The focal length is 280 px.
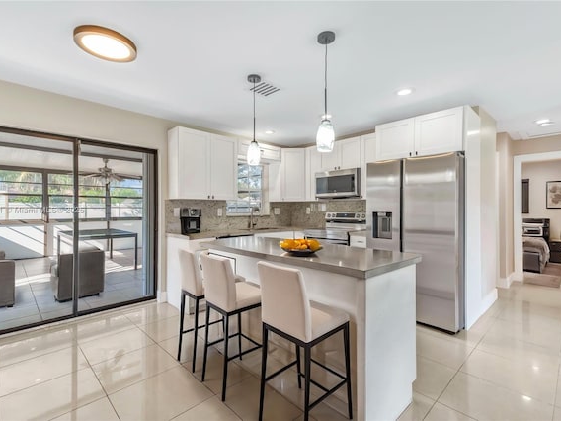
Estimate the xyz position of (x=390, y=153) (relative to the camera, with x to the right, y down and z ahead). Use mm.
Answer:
(1394, -721, 3651)

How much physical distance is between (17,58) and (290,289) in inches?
116

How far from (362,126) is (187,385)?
3.94 metres

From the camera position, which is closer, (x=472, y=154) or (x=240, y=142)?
(x=472, y=154)

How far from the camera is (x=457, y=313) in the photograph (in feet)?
10.1

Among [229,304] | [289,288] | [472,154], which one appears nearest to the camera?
[289,288]

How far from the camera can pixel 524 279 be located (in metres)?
5.19

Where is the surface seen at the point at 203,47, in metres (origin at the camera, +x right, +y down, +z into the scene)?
(-0.60, -1.28, 2.23)

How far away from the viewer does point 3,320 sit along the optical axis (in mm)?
2979

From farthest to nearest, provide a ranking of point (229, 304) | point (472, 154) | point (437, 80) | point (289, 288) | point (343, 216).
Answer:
point (343, 216) > point (472, 154) > point (437, 80) > point (229, 304) > point (289, 288)

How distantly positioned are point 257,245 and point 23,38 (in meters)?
2.40

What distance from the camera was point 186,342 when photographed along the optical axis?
9.22 ft

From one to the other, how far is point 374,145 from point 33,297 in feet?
15.7

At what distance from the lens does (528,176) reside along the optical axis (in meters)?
7.20

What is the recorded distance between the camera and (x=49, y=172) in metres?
3.20

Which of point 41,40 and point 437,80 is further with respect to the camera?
point 437,80

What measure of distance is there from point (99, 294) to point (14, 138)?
81.9 inches

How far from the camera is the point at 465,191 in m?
3.18

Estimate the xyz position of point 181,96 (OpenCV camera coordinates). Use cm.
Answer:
(-111, -128, 317)

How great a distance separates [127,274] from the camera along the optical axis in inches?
157

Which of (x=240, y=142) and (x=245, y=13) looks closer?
(x=245, y=13)

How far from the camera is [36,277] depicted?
10.7 ft

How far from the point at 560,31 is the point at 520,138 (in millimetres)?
3543
